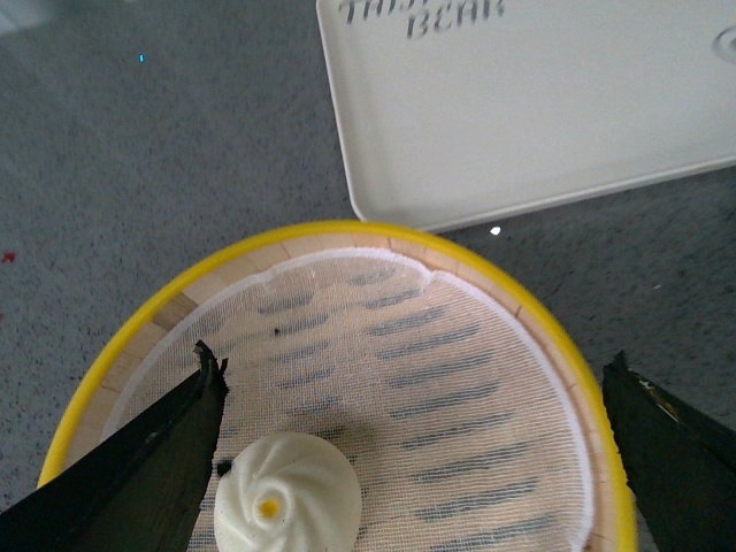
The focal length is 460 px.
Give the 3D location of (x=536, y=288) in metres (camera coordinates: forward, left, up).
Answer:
(0.250, -0.092, -0.003)

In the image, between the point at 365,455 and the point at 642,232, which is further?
the point at 642,232

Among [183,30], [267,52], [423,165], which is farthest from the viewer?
[183,30]

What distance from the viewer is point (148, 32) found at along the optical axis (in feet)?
1.411

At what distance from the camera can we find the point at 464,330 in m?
0.213

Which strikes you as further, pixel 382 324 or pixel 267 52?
pixel 267 52

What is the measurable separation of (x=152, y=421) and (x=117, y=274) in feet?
0.841

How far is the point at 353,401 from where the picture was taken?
0.210 meters

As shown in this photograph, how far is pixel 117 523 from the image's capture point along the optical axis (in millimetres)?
64

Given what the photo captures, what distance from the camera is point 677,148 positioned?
0.274 metres

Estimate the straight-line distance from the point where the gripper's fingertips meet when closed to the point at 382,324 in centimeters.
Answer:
12.3

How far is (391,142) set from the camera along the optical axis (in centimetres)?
31.2

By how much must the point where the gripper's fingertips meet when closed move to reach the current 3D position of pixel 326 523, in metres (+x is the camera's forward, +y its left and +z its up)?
(0.060, 0.024, -0.064)

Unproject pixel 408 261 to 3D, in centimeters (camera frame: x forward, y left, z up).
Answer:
(21.5, -1.9, 1.0)

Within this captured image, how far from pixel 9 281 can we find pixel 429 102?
315 millimetres

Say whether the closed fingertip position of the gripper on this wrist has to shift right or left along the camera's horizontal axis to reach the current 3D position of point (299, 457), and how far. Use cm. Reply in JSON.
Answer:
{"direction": "left", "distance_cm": 3.5}

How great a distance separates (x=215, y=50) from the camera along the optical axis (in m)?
0.397

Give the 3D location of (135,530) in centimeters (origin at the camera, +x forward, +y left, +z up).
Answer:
(6.8, 3.5, -3.7)

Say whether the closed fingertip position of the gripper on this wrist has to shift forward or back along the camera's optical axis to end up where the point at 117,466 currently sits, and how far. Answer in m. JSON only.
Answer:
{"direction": "back", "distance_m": 0.034}

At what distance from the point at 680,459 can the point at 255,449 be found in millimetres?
144

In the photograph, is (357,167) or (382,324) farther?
(357,167)

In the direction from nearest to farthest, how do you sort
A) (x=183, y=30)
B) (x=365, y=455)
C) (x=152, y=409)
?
(x=152, y=409), (x=365, y=455), (x=183, y=30)

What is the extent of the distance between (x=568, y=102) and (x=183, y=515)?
32.3cm

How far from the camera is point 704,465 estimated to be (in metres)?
0.073

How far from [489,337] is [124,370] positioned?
0.540ft

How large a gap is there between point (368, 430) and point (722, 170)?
0.254m

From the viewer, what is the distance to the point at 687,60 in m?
0.310
